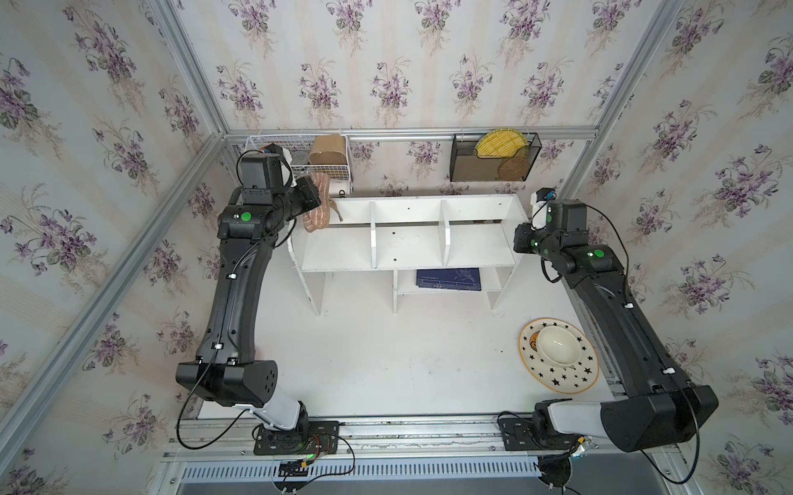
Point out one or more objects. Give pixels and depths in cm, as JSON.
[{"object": "black mesh basket", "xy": [466, 166], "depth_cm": 97.2}, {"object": "round brown woven coaster", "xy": [515, 170], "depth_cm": 99.4}, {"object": "brown cardboard box", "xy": [328, 149], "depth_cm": 89.0}, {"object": "yellow woven mat", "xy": [504, 142], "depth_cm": 96.4}]
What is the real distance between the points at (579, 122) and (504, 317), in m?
0.676
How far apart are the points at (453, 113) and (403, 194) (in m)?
0.349
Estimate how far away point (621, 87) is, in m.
0.861
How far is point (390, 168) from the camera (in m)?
1.104
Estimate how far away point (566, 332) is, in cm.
86.0
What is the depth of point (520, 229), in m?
0.671
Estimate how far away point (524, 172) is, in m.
1.004
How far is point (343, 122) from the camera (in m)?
0.968
